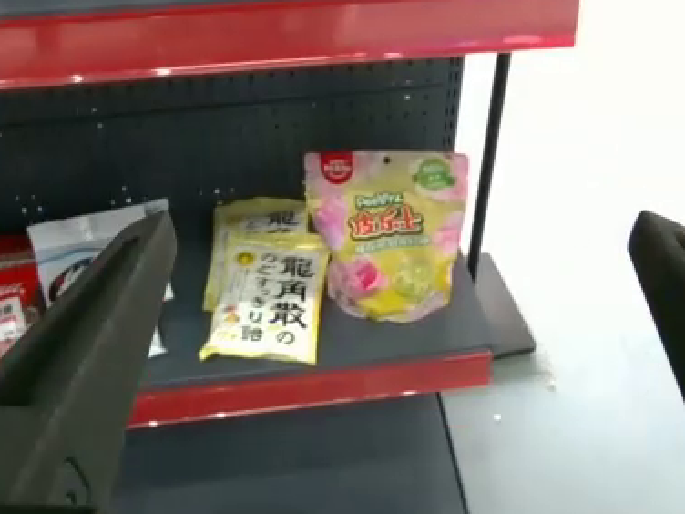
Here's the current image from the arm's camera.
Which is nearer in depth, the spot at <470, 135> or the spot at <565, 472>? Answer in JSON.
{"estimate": "spot at <565, 472>"}
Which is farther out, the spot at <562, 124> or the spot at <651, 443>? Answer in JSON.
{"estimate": "spot at <562, 124>"}
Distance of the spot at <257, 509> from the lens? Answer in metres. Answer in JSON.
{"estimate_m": 1.020}
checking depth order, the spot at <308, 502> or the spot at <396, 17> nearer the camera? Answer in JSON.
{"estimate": "spot at <396, 17>"}
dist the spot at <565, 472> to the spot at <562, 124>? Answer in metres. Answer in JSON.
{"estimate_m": 1.186}
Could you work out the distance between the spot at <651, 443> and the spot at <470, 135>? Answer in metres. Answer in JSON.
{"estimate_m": 0.943}
